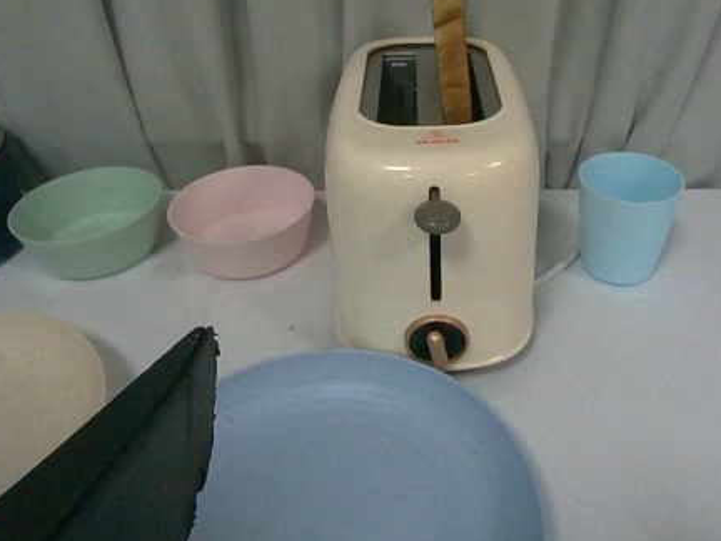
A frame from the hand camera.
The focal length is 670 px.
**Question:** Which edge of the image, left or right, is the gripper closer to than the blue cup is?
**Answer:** Left

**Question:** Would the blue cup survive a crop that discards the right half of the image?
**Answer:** No

